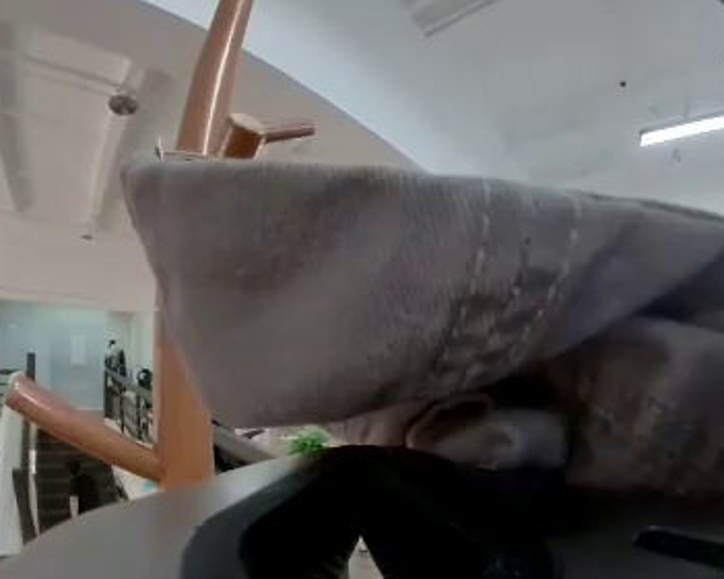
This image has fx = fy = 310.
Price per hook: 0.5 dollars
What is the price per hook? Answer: The price per hook is 0.5 dollars.
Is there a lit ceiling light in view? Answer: Yes, there is.
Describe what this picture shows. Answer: A grey piece of stitched fabric hangs close to the camera beside a brown wooden rack with pegs, in a bright indoor space with a white ceiling and stairs in the background.
Pixel (x=262, y=509) vs pixel (x=201, y=363): is the first one farther from the camera? Return a boolean. Answer: false
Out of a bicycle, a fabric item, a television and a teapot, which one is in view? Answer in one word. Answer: Fabric
